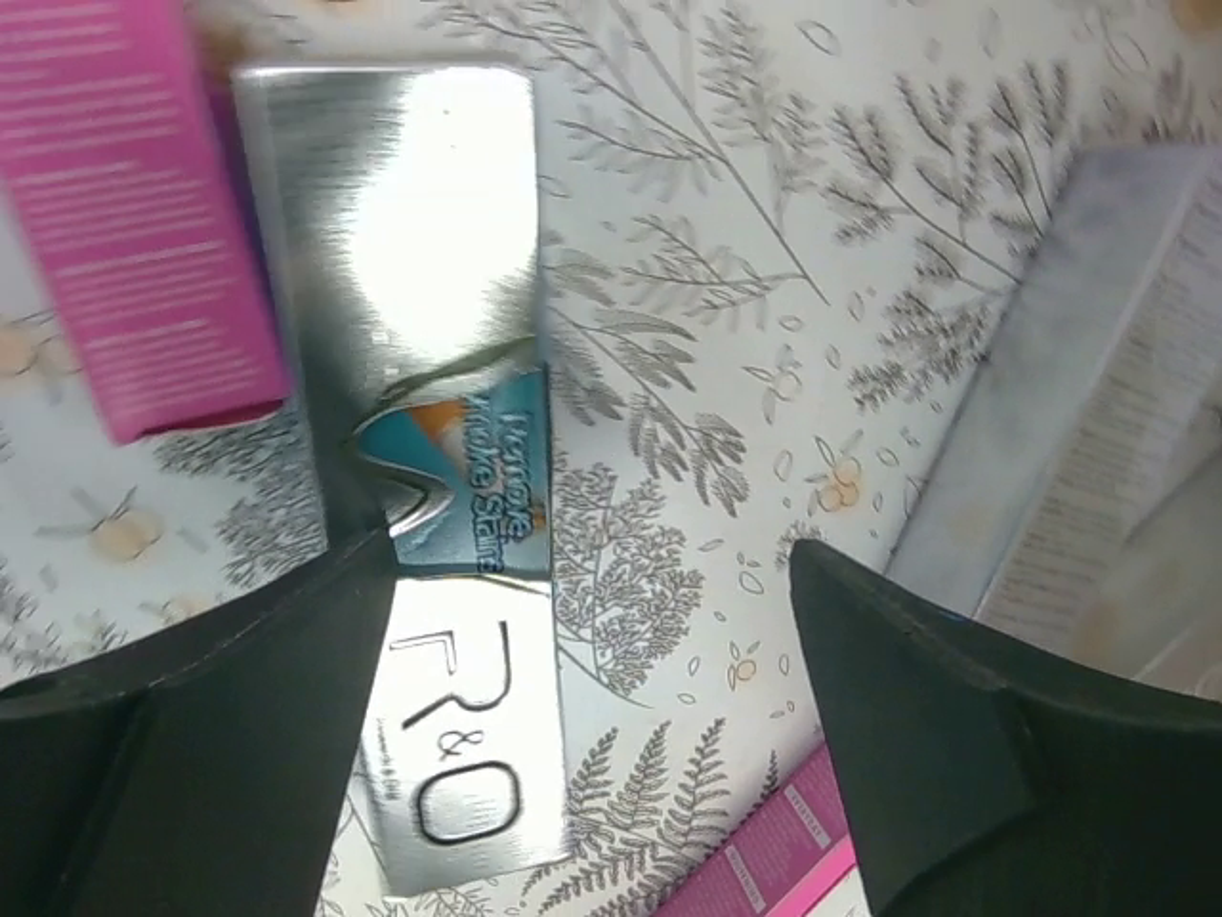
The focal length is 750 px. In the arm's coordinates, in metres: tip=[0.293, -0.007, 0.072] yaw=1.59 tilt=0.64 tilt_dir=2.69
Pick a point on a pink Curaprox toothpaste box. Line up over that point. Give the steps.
Pink Curaprox toothpaste box: pixel (111, 157)
Going straight down, the gripper lands at: (568, 529)
Offset right in the picture ≈ -0.076 m
Offset up in the picture ≈ 0.073 m
Picture right, in the arm's axes = (cos(yaw), sin(yaw)) = (cos(1.59), sin(1.59)) = (-0.019, 1.000)
Picture up, in the arm's axes = (-sin(yaw), cos(yaw)) = (-1.000, -0.019)
Move = offset right × picture right + offset up × picture up = -0.076 × (-0.019, 1.000) + 0.073 × (-1.000, -0.019) = (-0.072, -0.077) m
New position = tip + move = (0.293, -0.007) + (-0.072, -0.077) = (0.221, -0.084) m
Distance to move = √((-0.072)² + (-0.077)²) = 0.105 m
Lined up before the move (within 0.02 m)? 0.105 ≥ 0.02, so no
